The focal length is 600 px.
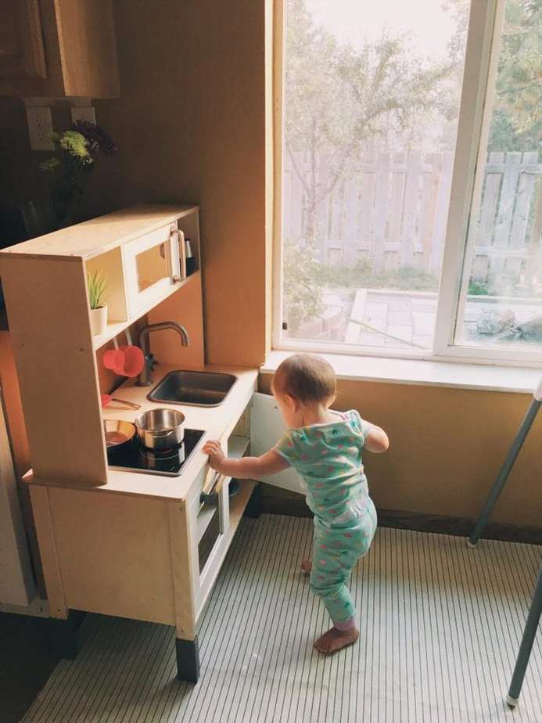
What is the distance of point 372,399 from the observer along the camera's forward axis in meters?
2.26

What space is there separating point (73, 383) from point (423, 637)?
1.37 meters

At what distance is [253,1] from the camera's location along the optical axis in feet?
6.01

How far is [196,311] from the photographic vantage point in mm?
2215

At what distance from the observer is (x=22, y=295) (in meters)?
1.41

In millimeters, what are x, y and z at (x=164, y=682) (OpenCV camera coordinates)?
(-316, 955, 1775)

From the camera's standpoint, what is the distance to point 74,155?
1710 mm

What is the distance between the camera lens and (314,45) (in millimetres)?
2051

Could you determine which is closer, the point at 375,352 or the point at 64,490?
the point at 64,490

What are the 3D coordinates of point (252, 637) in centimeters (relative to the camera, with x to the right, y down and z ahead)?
(-6, 89, 193)

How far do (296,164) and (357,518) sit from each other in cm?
127

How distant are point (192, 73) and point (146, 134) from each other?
0.25m

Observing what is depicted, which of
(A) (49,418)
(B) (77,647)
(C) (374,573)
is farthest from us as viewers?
(C) (374,573)

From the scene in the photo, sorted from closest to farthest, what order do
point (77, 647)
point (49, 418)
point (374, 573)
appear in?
point (49, 418)
point (77, 647)
point (374, 573)

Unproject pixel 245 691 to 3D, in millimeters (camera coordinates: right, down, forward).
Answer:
(-73, 964, 1746)

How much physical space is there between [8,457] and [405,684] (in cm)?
133

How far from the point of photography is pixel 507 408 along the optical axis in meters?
2.18

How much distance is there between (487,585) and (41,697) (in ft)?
4.95

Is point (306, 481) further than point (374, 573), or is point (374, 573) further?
point (374, 573)

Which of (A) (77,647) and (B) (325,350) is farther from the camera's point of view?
(B) (325,350)

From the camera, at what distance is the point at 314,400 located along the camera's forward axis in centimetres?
171

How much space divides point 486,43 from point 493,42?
24 millimetres

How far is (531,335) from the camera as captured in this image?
7.46 ft
